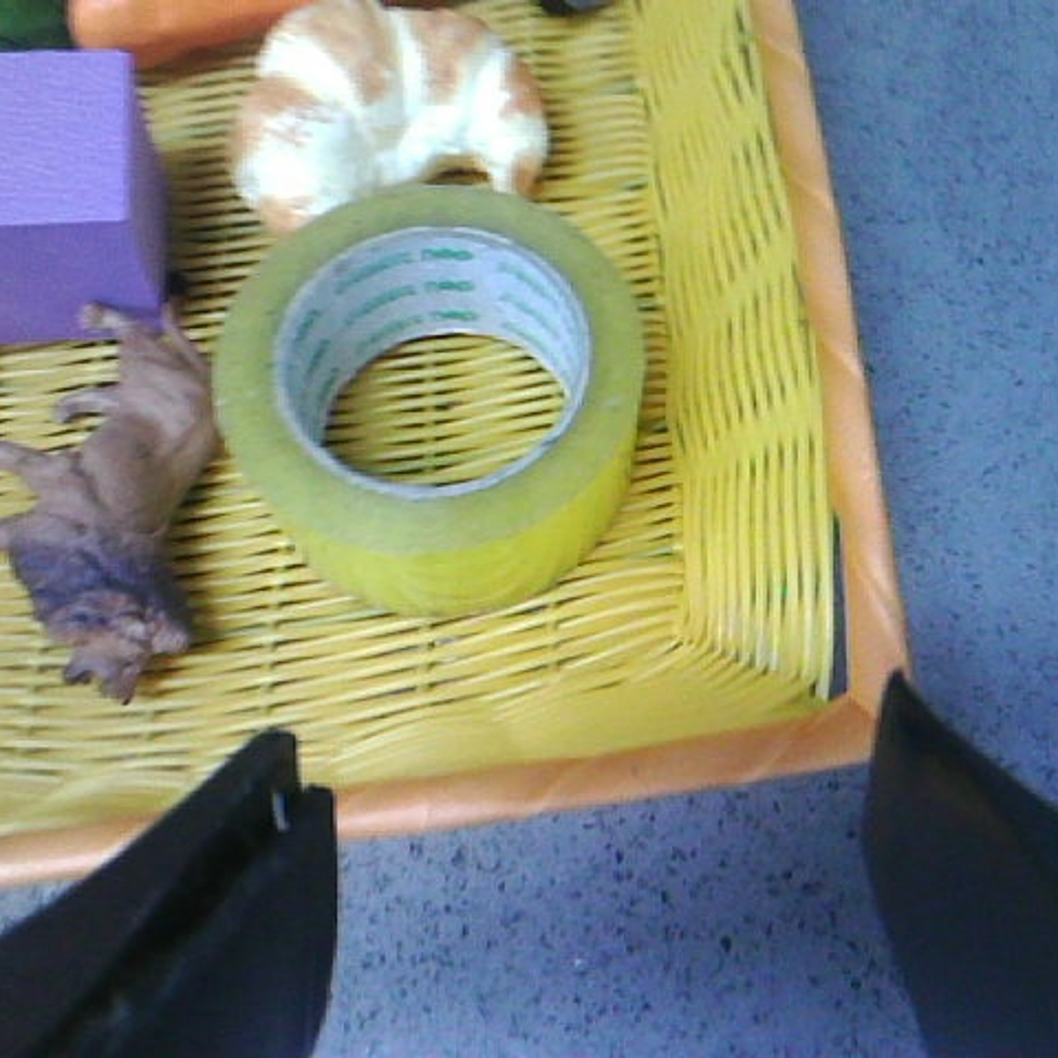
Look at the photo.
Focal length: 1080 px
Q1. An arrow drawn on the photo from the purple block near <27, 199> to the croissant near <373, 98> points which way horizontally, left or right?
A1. right

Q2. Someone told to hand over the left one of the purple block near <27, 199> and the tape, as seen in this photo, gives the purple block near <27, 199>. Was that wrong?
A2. no

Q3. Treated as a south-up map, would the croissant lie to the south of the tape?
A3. yes

